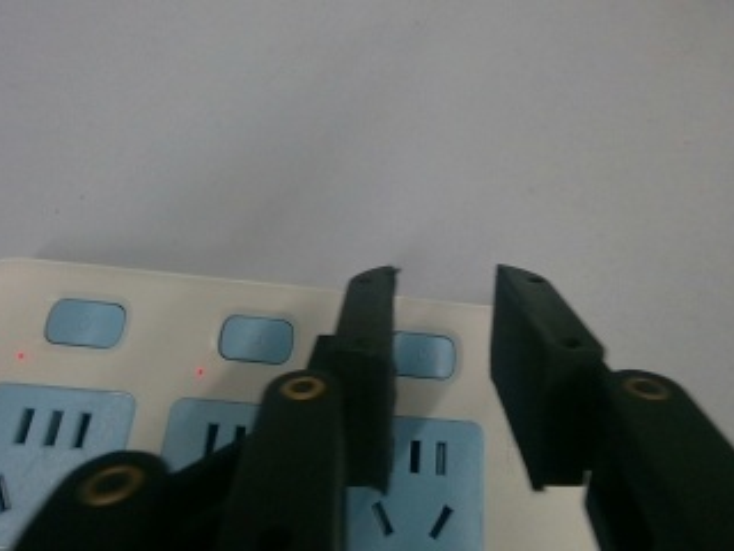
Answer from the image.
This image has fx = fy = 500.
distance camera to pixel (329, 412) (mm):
67
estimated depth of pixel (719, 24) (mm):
211
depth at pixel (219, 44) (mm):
192
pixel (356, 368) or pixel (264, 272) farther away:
pixel (264, 272)
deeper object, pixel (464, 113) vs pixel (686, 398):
pixel (464, 113)
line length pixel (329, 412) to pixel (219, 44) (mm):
171
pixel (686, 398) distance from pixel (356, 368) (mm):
47
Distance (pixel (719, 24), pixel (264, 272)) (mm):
226
